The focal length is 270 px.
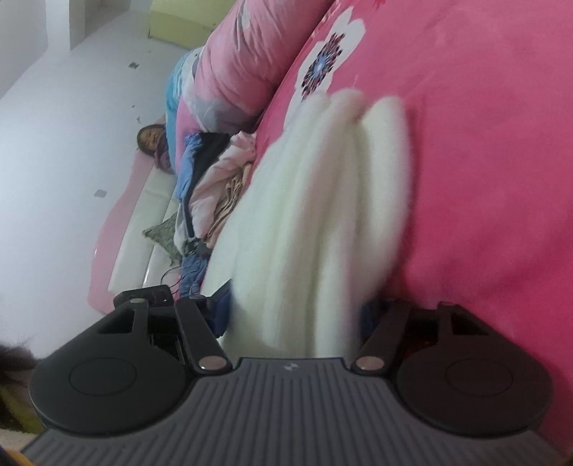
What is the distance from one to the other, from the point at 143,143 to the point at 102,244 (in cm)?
64.8

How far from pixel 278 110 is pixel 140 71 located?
77.01 inches

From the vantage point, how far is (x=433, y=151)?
124mm

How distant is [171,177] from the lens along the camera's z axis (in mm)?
1497

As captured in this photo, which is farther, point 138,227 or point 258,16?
point 138,227

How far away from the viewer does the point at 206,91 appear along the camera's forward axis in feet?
2.120

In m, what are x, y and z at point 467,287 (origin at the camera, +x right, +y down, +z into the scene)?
(0.066, 0.024, 0.084)

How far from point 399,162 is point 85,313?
168.5 centimetres

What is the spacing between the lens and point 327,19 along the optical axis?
1.445 feet

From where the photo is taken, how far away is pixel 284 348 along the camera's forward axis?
0.093 metres

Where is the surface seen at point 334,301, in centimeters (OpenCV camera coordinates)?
(1.5, 2.8, 9.3)

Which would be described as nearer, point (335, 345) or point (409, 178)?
point (335, 345)

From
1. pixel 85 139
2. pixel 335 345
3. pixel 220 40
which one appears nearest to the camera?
pixel 335 345

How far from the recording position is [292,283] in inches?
3.78

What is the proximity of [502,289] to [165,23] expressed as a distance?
263.0cm

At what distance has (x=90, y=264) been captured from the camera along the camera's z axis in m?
1.237

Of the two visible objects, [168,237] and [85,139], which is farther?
[85,139]

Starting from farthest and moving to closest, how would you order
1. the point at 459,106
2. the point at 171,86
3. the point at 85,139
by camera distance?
1. the point at 85,139
2. the point at 171,86
3. the point at 459,106

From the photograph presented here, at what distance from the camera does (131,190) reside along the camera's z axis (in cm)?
143.3

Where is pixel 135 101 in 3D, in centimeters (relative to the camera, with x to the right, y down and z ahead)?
(-117.5, -91.7, 163.2)

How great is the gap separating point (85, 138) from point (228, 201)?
5.147 feet

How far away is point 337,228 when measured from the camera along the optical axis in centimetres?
10.7

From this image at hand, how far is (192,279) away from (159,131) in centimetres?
105.5
